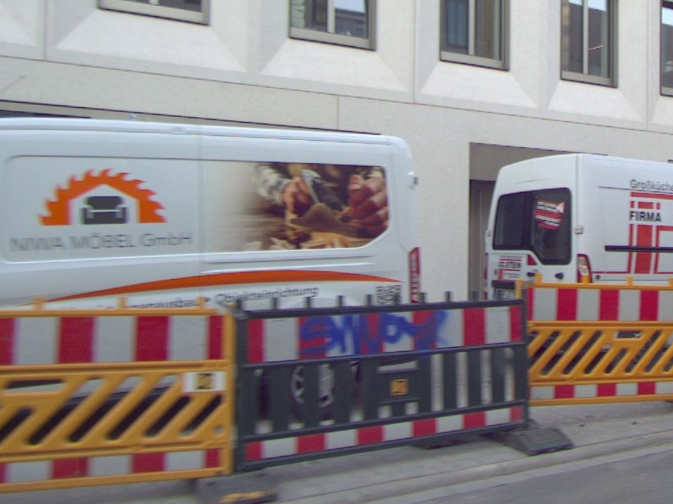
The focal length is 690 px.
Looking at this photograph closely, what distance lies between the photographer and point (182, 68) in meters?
9.81

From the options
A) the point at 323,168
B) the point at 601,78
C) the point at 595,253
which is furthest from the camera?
the point at 601,78

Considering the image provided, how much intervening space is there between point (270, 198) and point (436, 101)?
236 inches

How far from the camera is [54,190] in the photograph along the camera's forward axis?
5403 mm

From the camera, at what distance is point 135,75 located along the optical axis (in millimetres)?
9601

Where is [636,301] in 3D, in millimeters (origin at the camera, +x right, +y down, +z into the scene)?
(2511, 403, 5524)

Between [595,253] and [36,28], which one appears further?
[36,28]

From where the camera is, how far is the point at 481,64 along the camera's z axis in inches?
464

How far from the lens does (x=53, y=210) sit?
541cm

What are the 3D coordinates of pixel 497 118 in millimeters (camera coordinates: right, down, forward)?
(2780, -2232, 11631)

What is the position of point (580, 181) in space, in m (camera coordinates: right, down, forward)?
(2.66, -0.74, 7.23)

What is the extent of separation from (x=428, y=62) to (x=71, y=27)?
526 cm

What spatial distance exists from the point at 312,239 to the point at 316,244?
0.17 feet

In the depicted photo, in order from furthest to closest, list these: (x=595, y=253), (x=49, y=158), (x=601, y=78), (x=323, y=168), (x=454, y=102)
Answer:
(x=601, y=78) > (x=454, y=102) > (x=595, y=253) > (x=323, y=168) > (x=49, y=158)

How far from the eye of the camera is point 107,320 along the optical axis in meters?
4.21

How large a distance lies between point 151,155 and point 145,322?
1841 millimetres

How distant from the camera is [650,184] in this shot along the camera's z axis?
24.9 feet

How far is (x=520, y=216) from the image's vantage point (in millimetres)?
4932

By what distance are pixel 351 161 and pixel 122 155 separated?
187 centimetres

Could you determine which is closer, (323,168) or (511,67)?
(323,168)

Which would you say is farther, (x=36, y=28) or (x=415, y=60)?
(x=415, y=60)

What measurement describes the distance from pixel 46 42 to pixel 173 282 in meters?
5.07

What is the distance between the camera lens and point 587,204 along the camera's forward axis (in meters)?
7.21
